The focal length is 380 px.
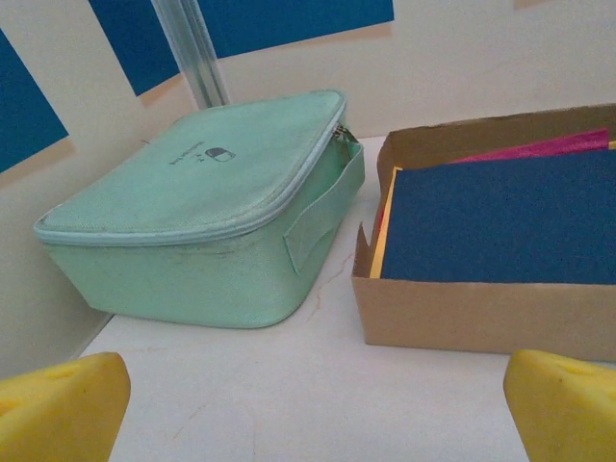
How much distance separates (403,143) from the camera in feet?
1.201

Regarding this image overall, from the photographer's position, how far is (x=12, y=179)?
1.036 ft

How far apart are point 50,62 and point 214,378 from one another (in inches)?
12.87

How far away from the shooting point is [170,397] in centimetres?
24.6

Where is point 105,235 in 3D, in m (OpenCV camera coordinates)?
(-0.142, 0.003, 0.264)

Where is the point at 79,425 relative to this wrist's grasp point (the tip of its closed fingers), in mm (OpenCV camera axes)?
(-49, 5, -17)

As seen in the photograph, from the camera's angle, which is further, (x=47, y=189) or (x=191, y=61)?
(x=191, y=61)

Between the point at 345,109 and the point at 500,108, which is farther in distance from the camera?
the point at 500,108

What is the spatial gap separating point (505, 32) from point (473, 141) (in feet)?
0.595

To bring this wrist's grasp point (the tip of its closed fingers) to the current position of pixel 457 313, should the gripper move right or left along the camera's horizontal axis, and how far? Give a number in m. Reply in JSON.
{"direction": "right", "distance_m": 0.078}

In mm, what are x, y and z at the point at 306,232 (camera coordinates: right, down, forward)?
(-1, 1, 277)

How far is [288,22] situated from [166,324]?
403mm

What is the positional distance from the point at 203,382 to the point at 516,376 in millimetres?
210

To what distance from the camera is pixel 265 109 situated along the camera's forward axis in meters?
0.413

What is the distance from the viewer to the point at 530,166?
32.7 centimetres

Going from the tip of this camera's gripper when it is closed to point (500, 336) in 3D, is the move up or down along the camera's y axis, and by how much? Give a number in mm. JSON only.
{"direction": "down", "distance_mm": 23}

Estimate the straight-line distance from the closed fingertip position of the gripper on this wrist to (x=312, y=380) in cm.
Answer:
14.9

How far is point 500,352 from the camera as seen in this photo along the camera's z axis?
212 millimetres

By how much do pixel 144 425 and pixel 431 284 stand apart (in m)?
0.194

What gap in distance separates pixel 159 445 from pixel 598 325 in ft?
0.803

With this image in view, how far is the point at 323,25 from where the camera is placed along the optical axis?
480 millimetres

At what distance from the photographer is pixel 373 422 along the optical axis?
0.201 metres

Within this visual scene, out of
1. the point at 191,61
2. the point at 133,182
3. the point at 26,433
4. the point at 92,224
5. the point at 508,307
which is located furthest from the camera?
the point at 191,61

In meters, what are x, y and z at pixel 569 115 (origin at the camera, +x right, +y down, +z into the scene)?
(0.220, -0.098, 0.317)

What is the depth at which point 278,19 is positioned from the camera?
49.1 centimetres

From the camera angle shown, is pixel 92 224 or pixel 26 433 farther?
pixel 92 224

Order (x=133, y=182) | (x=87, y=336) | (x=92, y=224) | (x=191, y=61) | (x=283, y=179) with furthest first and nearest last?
(x=191, y=61) → (x=87, y=336) → (x=133, y=182) → (x=92, y=224) → (x=283, y=179)
